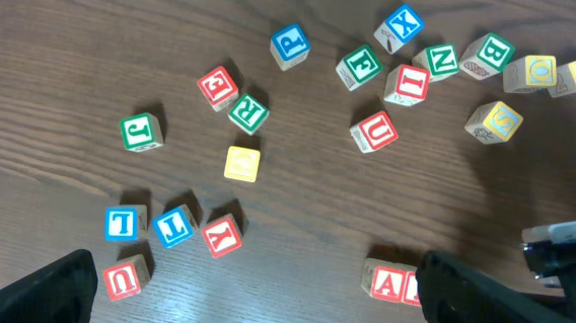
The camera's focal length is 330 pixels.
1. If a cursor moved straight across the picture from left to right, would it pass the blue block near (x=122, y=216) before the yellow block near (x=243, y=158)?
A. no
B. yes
B
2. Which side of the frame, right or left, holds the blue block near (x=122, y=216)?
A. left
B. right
A
